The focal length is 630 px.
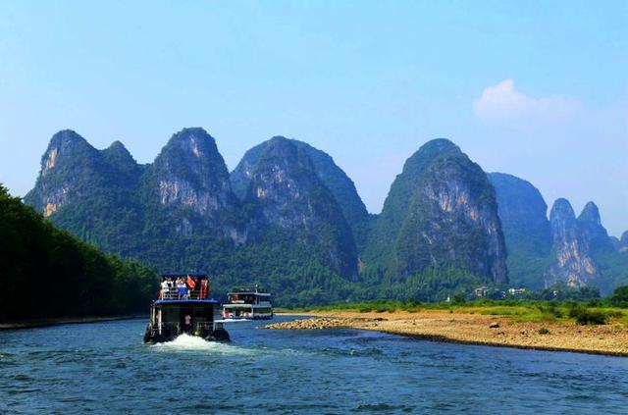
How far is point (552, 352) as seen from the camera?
37.7 meters

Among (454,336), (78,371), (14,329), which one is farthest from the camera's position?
(14,329)

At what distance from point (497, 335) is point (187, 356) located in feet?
79.7

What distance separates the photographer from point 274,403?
21625 millimetres

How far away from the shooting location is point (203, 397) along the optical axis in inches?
898

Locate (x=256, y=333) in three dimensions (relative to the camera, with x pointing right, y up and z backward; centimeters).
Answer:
(-564, -1233, -6144)

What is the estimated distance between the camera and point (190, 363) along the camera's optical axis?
32.5m

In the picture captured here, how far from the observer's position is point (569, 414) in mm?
20141

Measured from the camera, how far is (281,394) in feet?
76.6

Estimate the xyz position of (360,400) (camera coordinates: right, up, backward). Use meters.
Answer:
(1.68, -6.95, -22.52)

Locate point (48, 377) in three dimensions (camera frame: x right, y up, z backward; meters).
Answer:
(-11.61, -7.43, -27.38)

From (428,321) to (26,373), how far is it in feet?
169

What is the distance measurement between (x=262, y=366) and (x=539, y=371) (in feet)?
44.1

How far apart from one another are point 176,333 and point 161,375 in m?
15.6

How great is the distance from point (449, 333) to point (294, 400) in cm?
3332

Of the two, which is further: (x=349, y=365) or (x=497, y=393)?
(x=349, y=365)

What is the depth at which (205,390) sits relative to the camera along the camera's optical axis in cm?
2423

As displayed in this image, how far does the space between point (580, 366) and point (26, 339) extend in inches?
1493

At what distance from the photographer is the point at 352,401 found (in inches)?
877

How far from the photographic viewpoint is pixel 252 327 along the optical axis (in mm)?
73938

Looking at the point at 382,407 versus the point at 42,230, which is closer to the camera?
the point at 382,407

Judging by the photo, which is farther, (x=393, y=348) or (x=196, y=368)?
(x=393, y=348)

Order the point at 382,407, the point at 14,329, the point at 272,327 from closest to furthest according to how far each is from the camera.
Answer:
the point at 382,407, the point at 14,329, the point at 272,327
